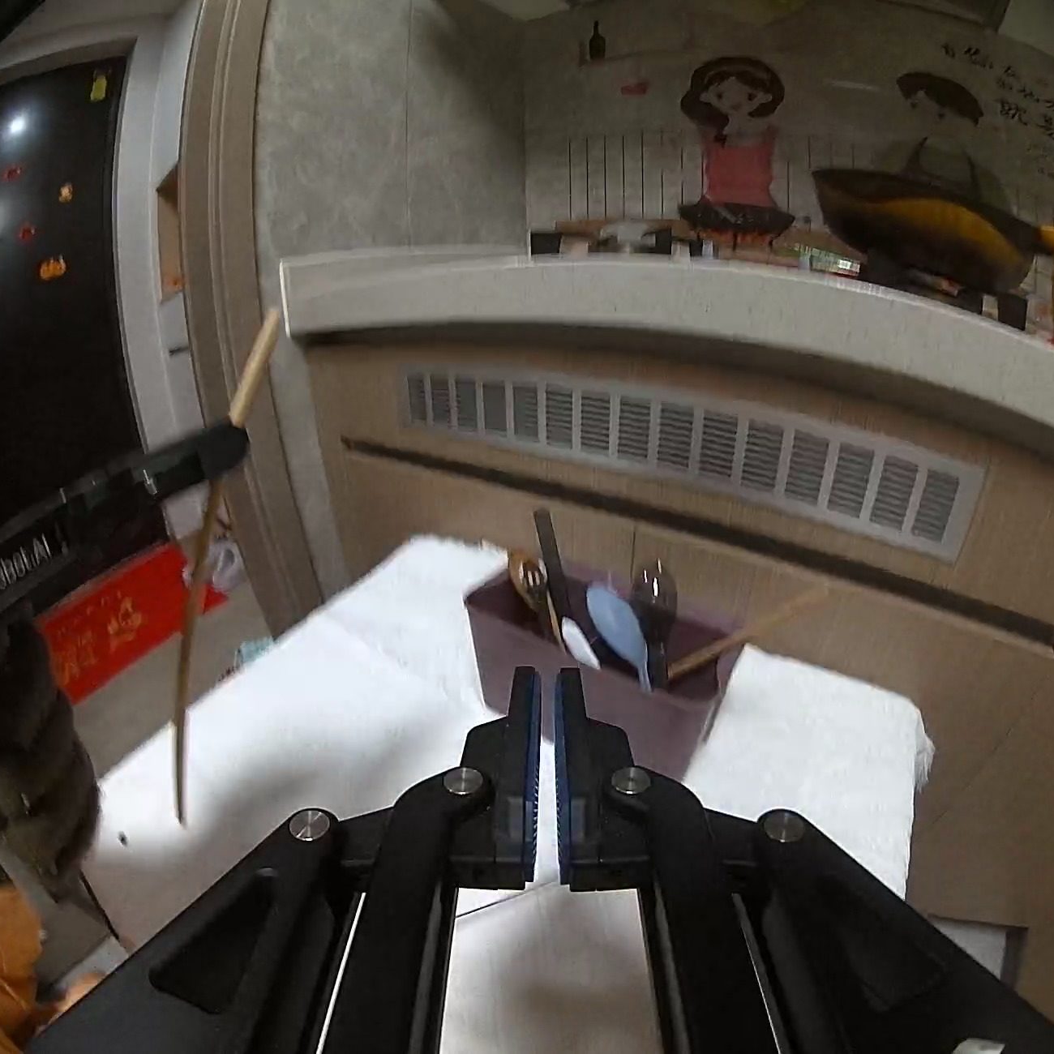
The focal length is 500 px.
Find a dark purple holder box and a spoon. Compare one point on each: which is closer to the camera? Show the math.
Dark purple holder box: at (666, 726), depth ≈ 28.1 cm
Spoon: at (616, 623), depth ≈ 33.5 cm
Comparison: 28.1 < 33.5
Closer: dark purple holder box
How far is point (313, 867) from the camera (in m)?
0.058
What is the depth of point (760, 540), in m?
0.406
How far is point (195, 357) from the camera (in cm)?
56.7
